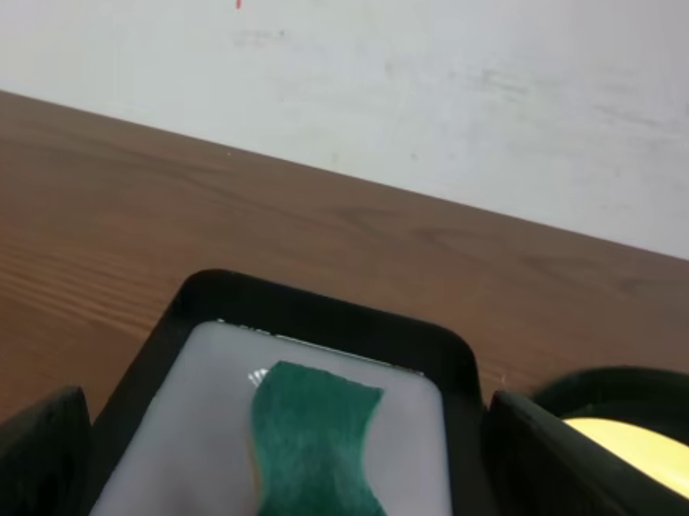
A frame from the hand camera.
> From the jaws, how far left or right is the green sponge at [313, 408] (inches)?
About 0.5 in right.
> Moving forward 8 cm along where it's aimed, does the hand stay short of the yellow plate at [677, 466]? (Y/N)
Y
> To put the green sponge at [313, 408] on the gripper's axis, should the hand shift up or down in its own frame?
Move down.
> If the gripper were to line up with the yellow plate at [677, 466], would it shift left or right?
Should be right.
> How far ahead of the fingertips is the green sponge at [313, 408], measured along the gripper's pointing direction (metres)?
Approximately 0.130 m.
